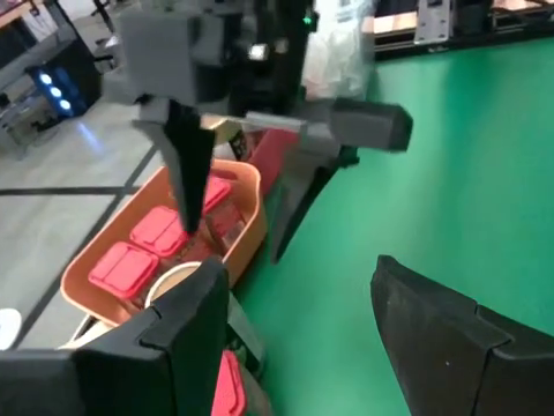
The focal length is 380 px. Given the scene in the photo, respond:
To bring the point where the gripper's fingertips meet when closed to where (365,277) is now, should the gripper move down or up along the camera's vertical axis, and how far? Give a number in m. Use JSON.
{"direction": "down", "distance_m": 0.048}

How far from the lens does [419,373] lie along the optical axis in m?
0.079

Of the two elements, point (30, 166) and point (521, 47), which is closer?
point (521, 47)

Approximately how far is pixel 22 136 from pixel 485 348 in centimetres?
425.4

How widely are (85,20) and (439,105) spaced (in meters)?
5.154

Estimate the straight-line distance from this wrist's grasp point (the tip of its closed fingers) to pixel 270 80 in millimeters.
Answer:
111

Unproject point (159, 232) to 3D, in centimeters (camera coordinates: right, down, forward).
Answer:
(-11.1, 2.4, 35.1)

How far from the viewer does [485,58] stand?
1.984 ft

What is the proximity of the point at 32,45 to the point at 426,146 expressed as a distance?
14.056 feet

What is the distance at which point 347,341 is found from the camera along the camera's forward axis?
32.5 cm

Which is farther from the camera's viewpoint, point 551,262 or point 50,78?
point 50,78

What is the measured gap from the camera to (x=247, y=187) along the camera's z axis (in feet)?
1.412

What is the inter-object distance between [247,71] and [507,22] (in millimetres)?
647

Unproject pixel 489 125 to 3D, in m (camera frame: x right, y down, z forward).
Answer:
(0.274, -0.106, 0.489)

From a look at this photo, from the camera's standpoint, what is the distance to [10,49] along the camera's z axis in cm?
342.8

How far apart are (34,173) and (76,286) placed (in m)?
3.028

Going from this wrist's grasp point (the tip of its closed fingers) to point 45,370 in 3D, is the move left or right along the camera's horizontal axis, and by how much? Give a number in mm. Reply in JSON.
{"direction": "left", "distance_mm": 28}

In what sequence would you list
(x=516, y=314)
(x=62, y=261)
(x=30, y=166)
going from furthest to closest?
(x=30, y=166), (x=62, y=261), (x=516, y=314)

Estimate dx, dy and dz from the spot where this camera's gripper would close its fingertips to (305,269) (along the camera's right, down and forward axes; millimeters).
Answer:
(23, 45, 287)

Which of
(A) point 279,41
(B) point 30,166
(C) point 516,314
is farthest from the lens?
(B) point 30,166

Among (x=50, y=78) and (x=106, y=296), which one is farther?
(x=50, y=78)

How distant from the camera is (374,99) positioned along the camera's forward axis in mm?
615

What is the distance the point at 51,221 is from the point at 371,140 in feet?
8.334

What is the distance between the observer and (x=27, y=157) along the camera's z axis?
3103mm

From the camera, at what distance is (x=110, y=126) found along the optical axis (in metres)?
3.058

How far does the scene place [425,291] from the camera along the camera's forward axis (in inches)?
3.19

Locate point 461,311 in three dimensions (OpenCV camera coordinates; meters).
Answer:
(0.035, 0.020, 0.072)
